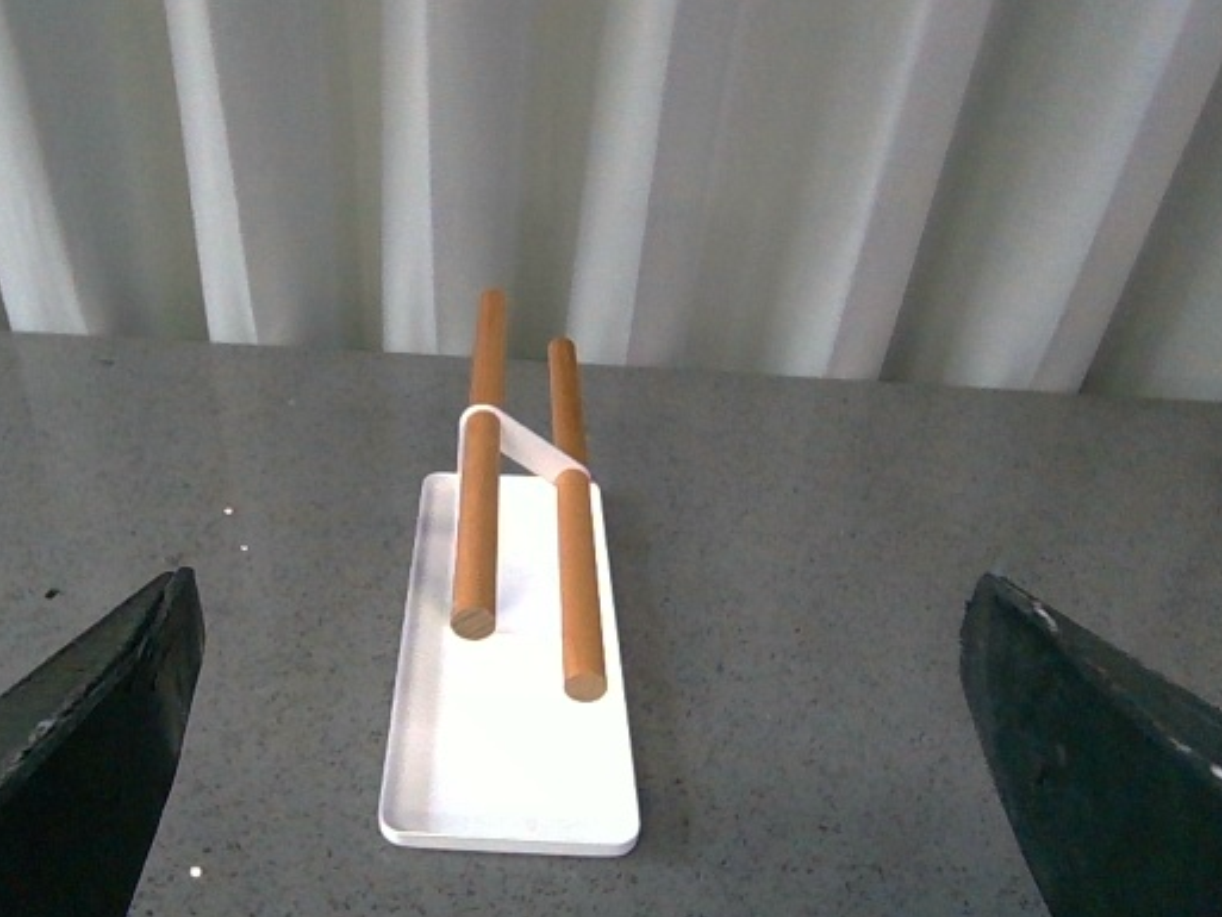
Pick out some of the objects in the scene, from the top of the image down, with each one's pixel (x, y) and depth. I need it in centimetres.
- white strap: [520, 444]; 40.1 cm
- brown wooden rod: [475, 577]; 30.9 cm
- brown wooden rod: [584, 670]; 30.3 cm
- white rectangular tray: [487, 751]; 40.8 cm

